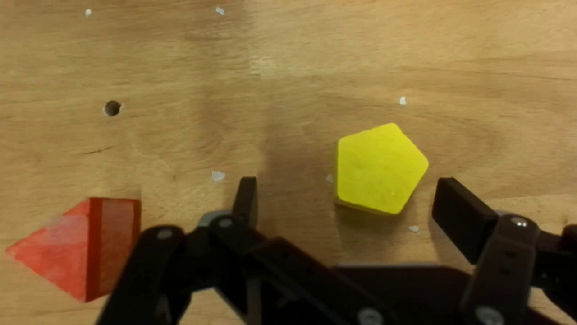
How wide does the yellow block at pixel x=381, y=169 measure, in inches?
The yellow block at pixel x=381, y=169: about 1.5 inches.
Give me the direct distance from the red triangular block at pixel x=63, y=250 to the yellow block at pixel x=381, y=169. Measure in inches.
5.7 inches or so.
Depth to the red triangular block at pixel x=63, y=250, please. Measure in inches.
5.8 inches, roughly.
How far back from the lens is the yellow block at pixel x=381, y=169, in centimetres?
Its depth is about 14.1 centimetres.
